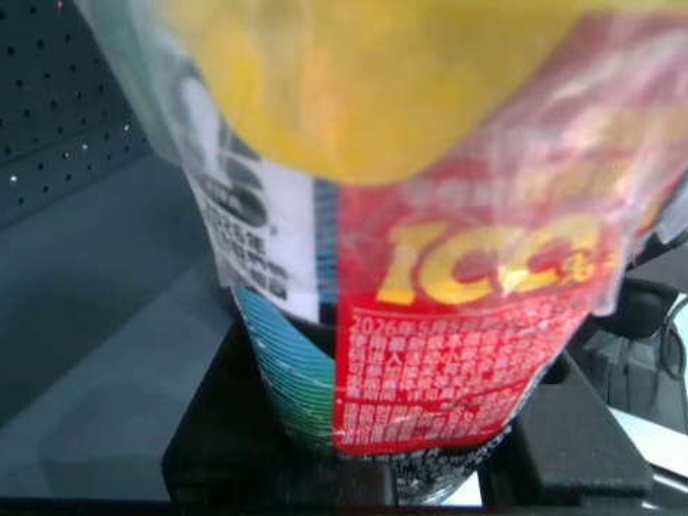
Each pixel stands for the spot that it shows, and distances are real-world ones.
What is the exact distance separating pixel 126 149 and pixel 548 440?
0.51 metres

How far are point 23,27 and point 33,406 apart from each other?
0.868 ft

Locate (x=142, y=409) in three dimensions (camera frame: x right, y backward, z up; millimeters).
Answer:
(-130, -302, -97)

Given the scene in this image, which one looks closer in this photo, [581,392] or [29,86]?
[581,392]

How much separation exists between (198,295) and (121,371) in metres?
0.09

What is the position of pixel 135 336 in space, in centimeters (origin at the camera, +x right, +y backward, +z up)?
(-15.2, -34.3, -5.7)

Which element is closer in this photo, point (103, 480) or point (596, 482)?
point (596, 482)

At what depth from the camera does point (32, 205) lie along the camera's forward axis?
0.40 meters

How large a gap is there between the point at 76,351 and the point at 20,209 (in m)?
0.15

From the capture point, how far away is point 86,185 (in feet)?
1.47

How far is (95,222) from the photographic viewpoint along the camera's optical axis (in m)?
0.42

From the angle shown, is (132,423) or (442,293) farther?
(132,423)

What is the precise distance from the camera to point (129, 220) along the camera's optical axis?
433 mm

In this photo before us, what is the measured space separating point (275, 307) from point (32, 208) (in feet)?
1.43

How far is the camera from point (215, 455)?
67mm

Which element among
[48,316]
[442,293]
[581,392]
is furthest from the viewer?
[48,316]

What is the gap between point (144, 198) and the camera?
1.514 ft

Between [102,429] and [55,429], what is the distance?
0.03 metres

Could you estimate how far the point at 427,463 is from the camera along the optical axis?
0.07 m

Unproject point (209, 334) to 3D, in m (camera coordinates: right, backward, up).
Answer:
(-0.103, -0.362, -0.059)

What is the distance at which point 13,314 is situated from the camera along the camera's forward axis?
12.87 inches

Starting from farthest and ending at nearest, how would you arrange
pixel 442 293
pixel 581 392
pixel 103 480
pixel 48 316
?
pixel 48 316 → pixel 103 480 → pixel 581 392 → pixel 442 293

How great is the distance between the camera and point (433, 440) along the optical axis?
0.07 metres
